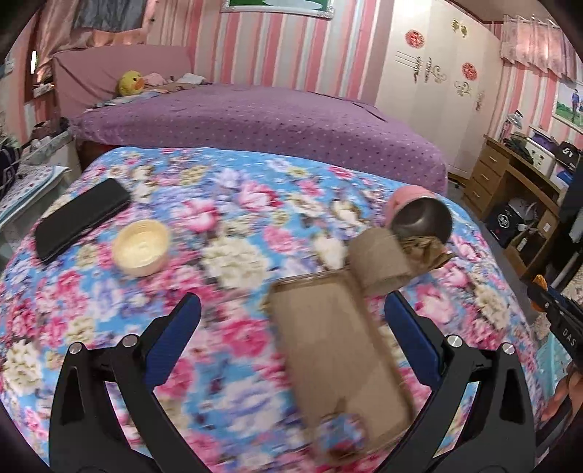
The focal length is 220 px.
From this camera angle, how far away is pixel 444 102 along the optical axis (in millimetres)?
1701

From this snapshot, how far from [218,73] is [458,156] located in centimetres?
313.2

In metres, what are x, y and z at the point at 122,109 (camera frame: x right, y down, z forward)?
(-0.914, -0.664, 0.826)

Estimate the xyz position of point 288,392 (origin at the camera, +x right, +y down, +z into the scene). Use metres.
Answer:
(-0.002, 0.103, 0.118)

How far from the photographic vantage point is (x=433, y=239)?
0.194 m

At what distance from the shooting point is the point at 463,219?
0.312 meters

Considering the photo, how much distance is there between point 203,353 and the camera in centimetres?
13.0

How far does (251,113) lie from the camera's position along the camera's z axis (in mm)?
815

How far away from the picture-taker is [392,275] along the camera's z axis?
0.167 metres

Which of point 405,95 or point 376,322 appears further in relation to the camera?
point 405,95

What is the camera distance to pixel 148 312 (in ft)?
0.468

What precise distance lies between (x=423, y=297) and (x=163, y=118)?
1072 mm

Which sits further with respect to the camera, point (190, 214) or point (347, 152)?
point (347, 152)

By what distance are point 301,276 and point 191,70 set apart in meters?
3.164

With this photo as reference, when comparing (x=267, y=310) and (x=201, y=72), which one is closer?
(x=267, y=310)

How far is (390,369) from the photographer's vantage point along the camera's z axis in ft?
0.431

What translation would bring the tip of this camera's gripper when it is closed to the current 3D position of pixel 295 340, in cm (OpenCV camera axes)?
(0.3, 4.2, 1.7)

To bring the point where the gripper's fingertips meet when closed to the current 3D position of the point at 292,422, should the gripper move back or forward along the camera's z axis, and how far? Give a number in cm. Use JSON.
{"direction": "back", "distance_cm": 3.0}

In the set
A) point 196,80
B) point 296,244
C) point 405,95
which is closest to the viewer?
point 296,244

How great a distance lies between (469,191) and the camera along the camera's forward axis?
172.4 centimetres

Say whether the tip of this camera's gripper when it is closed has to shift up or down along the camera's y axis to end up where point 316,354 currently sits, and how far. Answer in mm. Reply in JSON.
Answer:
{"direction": "down", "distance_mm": 51}

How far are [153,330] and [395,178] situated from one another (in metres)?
1.002

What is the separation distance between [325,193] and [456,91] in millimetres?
2631

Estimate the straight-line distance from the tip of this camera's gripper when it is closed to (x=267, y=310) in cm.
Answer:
4.6

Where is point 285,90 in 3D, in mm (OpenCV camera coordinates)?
(-54, -1337, 1833)

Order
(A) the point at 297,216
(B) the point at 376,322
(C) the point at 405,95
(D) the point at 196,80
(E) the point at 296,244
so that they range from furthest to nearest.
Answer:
(D) the point at 196,80, (C) the point at 405,95, (A) the point at 297,216, (E) the point at 296,244, (B) the point at 376,322

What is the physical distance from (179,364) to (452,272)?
0.288 m
